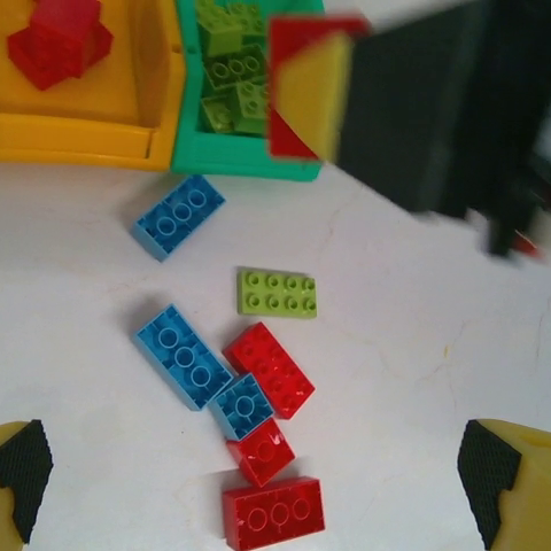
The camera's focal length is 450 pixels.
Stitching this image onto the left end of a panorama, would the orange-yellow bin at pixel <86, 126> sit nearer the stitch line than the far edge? no
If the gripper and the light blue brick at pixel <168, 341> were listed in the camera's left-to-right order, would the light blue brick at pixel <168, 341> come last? no
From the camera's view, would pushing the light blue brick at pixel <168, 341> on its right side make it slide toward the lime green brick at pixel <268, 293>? no
